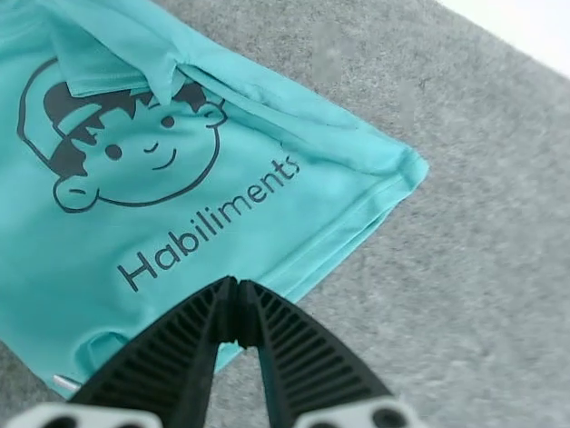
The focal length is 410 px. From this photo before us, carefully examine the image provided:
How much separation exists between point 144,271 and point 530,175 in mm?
288

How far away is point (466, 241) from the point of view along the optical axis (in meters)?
0.292

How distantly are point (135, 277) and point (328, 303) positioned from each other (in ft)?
0.385

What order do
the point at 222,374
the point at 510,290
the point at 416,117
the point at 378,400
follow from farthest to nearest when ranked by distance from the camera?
the point at 416,117 → the point at 510,290 → the point at 222,374 → the point at 378,400

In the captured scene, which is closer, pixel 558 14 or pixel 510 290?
pixel 510 290

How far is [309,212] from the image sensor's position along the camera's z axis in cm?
26.8

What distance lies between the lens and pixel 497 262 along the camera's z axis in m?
0.290

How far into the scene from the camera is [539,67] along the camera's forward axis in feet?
1.177

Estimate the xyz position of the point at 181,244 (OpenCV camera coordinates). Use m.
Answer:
(-0.057, 0.017, 0.224)

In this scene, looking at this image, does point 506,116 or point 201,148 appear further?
point 506,116

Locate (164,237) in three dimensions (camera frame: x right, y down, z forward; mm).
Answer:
(-66, 13, 224)

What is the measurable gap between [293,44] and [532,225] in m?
0.228

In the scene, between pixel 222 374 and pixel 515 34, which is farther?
pixel 515 34

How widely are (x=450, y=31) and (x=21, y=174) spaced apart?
0.347 m

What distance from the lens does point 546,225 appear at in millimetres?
306

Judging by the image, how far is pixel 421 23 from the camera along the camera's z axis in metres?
0.360

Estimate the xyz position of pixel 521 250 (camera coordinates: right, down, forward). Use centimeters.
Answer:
(16.7, 2.6, 29.6)

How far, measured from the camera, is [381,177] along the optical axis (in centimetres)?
28.5

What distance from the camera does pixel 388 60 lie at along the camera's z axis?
1.119 ft

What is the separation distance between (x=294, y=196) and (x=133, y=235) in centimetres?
10.3

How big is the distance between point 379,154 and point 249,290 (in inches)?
7.48

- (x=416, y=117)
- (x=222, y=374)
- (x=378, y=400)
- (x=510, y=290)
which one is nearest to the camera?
(x=378, y=400)

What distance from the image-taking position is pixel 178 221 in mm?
230
